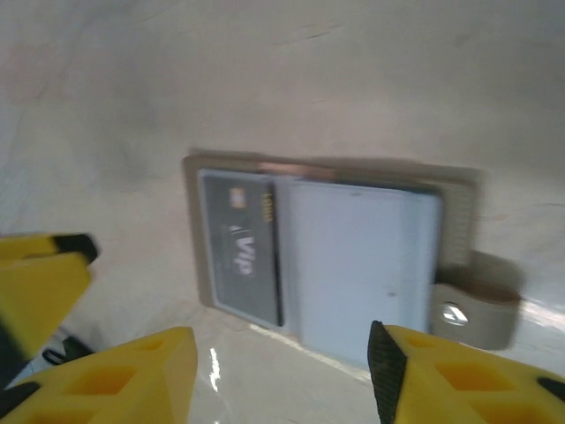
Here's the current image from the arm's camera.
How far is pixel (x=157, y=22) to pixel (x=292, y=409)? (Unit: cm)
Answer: 26.0 centimetres
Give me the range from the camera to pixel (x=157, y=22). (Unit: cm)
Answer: 20.0 centimetres
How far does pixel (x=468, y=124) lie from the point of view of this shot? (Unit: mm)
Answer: 126 millimetres
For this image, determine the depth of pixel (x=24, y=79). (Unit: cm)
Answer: 31.8 centimetres
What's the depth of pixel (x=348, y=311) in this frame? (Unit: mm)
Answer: 170 millimetres
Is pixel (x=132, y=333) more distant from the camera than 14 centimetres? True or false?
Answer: true
